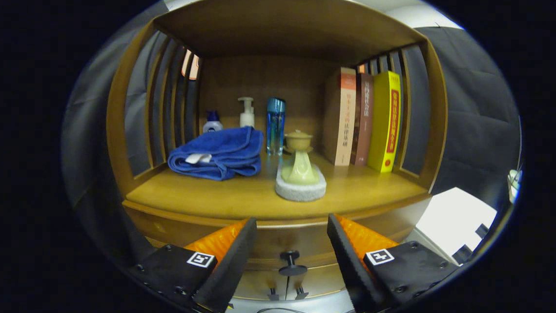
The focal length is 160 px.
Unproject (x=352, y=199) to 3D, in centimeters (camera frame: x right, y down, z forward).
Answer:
(10.8, 7.4, 20.9)

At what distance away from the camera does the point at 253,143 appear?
33.0cm

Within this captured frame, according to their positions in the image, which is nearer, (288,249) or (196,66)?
(288,249)

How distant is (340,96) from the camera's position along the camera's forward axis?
32.8 centimetres

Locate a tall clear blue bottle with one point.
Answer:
[275,125]

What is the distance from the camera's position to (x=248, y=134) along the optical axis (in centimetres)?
33.4

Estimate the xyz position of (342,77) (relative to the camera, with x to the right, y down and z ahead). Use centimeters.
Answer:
(14.8, -21.4, 31.1)

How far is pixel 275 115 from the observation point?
1.415 ft

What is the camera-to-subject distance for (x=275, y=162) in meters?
0.39

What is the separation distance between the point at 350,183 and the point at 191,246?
0.871ft

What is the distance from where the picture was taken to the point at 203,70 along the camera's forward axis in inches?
16.70

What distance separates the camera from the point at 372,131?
34.8 centimetres

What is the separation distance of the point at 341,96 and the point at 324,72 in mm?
215

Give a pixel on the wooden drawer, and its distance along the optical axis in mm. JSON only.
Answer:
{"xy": [284, 242], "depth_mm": 166}

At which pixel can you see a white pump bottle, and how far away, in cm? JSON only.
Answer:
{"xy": [247, 113], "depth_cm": 45.0}

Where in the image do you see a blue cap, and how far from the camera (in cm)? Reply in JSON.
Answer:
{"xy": [212, 122], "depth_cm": 44.3}

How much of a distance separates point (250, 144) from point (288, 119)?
22.0cm

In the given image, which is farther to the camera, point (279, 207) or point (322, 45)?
point (322, 45)

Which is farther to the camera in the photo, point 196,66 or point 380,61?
point 196,66

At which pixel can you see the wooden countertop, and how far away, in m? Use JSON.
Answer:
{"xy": [245, 196], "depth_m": 0.221}

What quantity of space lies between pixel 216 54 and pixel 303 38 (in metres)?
0.29

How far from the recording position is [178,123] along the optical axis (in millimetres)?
361

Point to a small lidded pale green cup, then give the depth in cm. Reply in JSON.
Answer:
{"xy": [298, 141], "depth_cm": 43.3}
